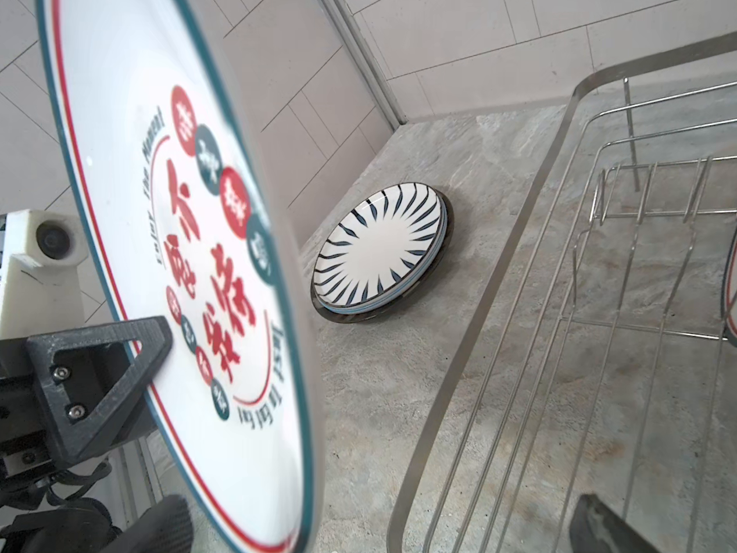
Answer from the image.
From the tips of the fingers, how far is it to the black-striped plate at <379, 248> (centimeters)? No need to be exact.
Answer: 44cm.
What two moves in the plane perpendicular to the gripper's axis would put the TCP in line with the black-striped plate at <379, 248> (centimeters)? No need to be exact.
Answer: Right 2cm and down 10cm.
